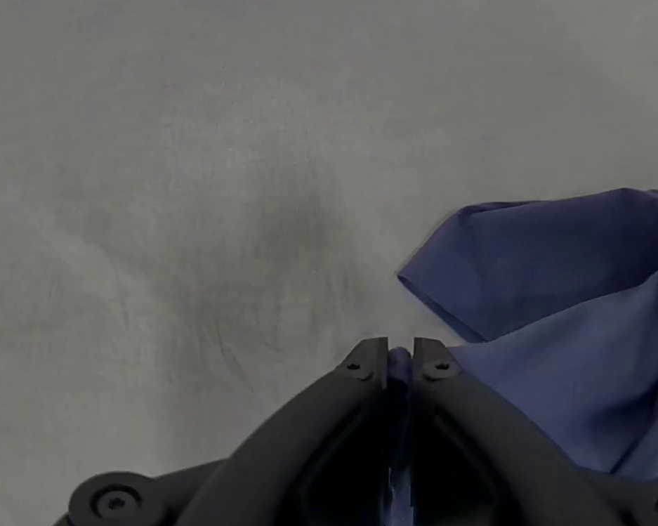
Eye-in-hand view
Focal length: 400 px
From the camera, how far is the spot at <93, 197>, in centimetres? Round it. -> Looks like 25 centimetres.
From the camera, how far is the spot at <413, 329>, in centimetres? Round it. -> Looks like 21 centimetres.
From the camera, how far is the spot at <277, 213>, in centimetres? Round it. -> Looks like 24 centimetres.
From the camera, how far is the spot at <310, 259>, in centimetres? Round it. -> Looks like 22 centimetres.
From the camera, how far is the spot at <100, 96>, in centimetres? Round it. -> Looks like 29 centimetres.
